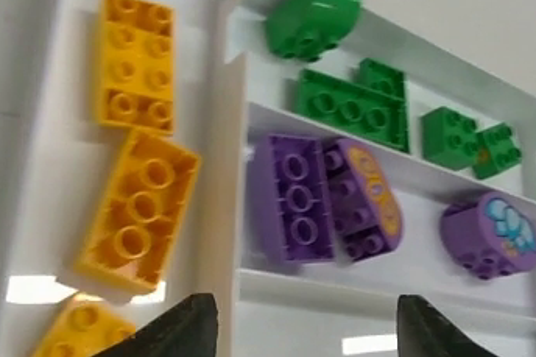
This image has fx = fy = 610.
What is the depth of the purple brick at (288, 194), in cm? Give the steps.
Physical span ≈ 6.3 cm
Endpoints: (284, 135), (294, 260)
Span in pixels = √((294 − 284)² + (260 − 135)²) = 125 px
Distance from the camera = focal length × physical span / span in pixels = 610 × 6.3 / 125 = 30.7 cm
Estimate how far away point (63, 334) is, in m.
0.22
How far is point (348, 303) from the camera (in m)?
0.32
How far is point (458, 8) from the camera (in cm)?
46.3
